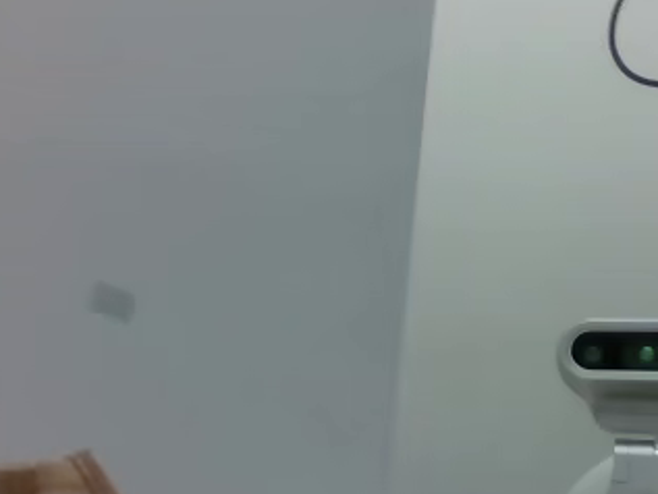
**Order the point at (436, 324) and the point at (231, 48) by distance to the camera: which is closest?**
The point at (231, 48).

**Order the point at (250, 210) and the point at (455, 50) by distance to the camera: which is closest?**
The point at (250, 210).

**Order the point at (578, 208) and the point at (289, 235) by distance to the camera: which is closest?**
The point at (289, 235).

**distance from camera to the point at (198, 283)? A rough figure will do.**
79 centimeters.

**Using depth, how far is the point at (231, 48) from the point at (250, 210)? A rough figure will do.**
10 centimeters.

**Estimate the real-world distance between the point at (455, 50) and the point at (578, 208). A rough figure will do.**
22 centimeters.

